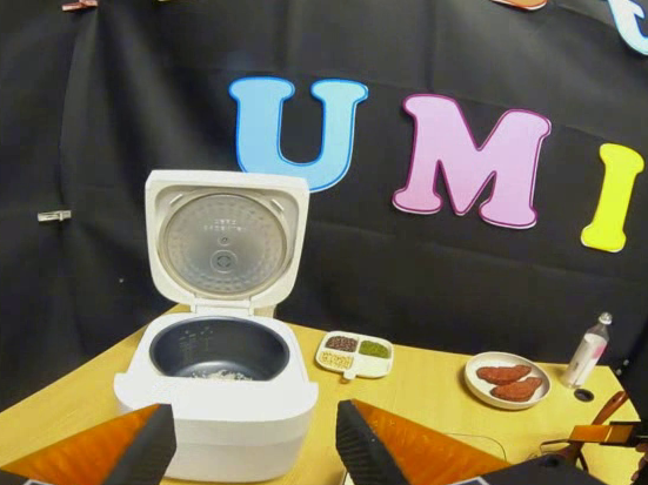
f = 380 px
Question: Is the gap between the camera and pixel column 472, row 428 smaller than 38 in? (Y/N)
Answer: Y

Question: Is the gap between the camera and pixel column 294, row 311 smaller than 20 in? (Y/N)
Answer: N

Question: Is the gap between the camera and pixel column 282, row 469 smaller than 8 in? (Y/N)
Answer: N

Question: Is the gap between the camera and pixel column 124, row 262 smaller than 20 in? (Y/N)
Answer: N

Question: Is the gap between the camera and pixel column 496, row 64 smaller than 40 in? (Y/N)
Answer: Y

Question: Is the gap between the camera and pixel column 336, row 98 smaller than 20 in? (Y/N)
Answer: N

